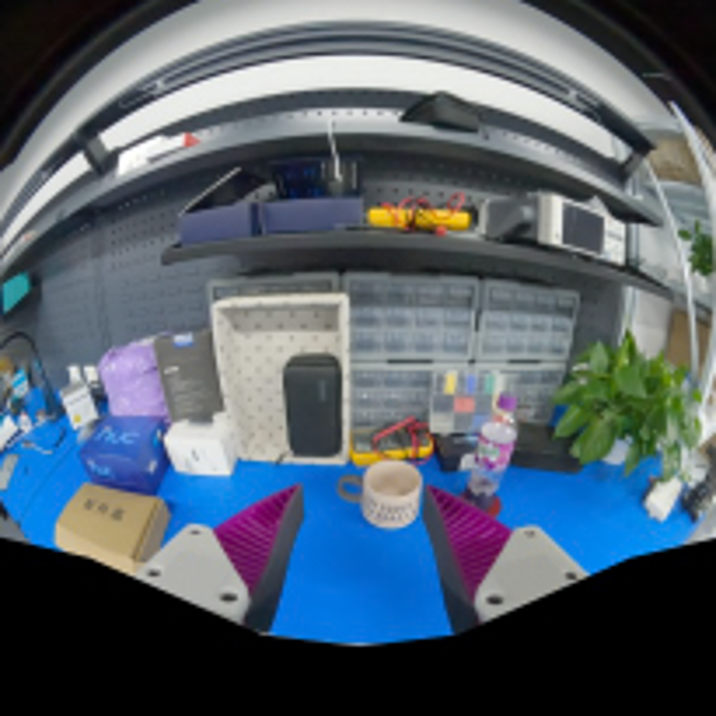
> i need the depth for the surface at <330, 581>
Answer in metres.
That's 0.360 metres.
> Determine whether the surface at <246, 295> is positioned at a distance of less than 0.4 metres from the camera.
no
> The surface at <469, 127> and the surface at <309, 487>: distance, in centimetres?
Best guess: 75.1 centimetres.
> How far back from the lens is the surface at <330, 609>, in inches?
The surface at <330, 609> sits about 12.3 inches away.
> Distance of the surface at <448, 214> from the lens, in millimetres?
Maybe 459 millimetres.
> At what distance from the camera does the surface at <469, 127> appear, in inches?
Approximately 15.8 inches.
